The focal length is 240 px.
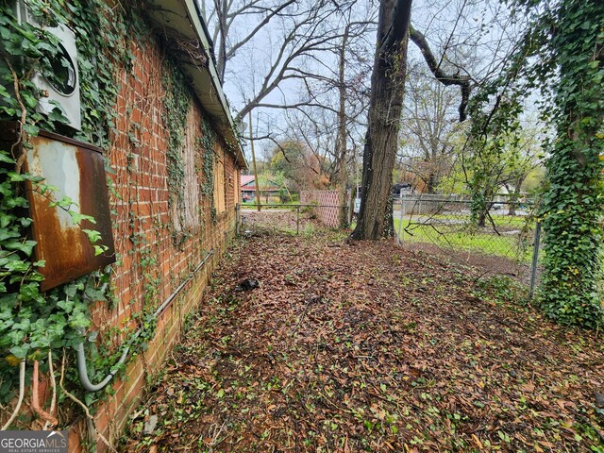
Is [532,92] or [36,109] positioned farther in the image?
[532,92]

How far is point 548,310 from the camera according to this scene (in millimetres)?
3125

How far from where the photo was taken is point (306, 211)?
1543cm

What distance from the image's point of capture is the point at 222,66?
9.27 meters

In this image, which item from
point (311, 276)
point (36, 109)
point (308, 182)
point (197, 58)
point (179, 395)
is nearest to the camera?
point (36, 109)

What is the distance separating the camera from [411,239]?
8156 mm

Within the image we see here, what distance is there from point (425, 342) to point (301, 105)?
8192mm

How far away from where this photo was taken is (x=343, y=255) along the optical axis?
5152 millimetres

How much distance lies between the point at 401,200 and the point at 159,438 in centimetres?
598

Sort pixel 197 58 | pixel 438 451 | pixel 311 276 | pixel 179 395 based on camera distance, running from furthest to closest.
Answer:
pixel 311 276, pixel 197 58, pixel 179 395, pixel 438 451

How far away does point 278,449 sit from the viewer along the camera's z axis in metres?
1.65

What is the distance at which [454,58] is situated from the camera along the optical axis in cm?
437

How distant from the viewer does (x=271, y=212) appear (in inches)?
790

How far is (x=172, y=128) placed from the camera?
8.59ft

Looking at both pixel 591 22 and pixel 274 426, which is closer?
pixel 274 426

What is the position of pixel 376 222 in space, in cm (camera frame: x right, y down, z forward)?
(192, -11, 630)

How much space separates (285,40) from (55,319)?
10192mm

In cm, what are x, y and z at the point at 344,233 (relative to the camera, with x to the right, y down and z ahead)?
(156, 26, 879)

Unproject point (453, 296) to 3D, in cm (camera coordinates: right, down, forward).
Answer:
(220, 102, 353)

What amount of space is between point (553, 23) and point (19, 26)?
4.82 m

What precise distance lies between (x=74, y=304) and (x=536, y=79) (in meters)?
5.25

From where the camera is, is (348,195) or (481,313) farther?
(348,195)

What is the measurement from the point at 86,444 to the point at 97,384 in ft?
0.94
